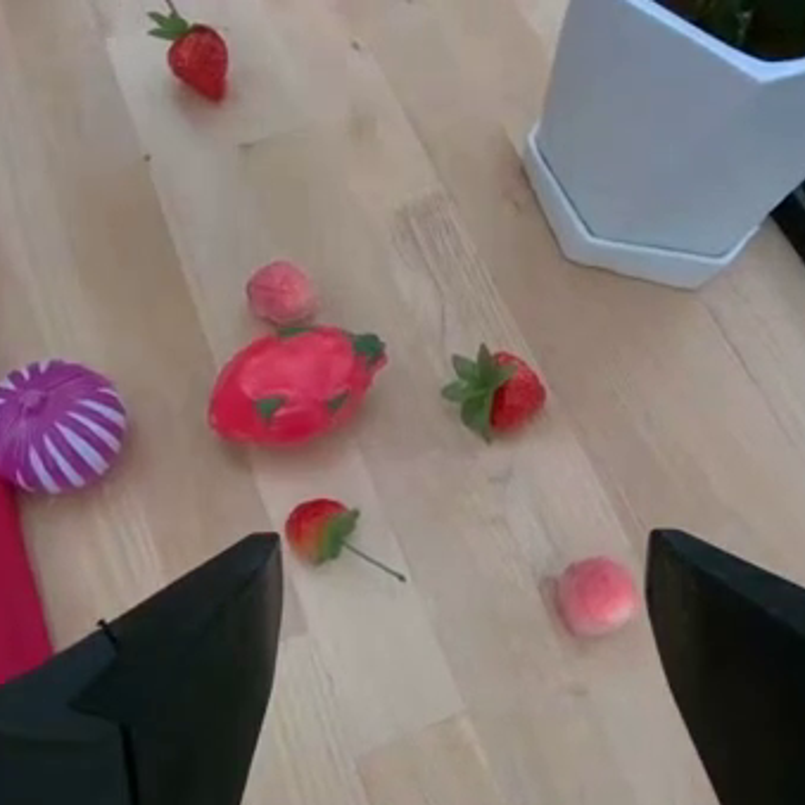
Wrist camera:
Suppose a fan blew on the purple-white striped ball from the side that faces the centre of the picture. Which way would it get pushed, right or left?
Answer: left
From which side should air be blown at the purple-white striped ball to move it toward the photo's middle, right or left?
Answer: left
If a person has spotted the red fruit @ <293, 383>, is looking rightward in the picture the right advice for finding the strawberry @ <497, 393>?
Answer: yes
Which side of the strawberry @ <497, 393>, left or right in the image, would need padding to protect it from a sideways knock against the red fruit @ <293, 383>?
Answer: left
